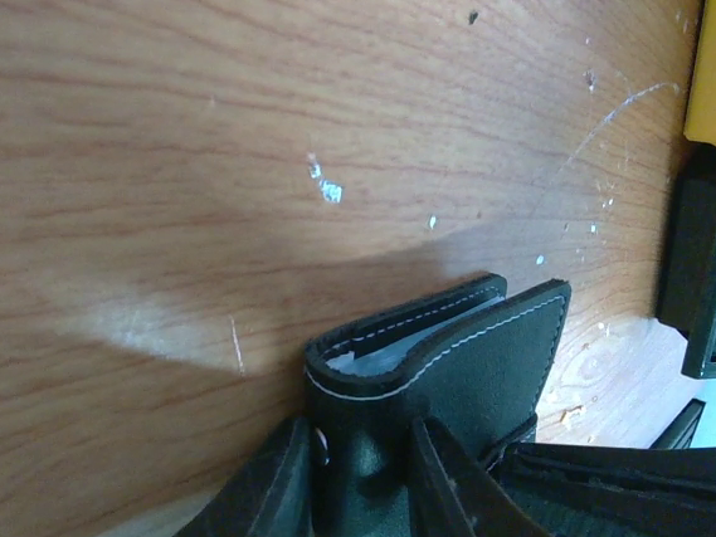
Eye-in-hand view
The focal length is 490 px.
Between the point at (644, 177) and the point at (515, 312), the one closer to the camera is the point at (515, 312).
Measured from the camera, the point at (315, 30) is 74 millimetres away.
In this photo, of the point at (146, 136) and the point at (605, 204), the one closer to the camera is the point at (146, 136).
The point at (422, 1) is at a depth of 89 millimetres.
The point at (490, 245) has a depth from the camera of 130 millimetres.
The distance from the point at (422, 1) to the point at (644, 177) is 165 millimetres.
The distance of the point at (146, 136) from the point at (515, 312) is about 81 millimetres.
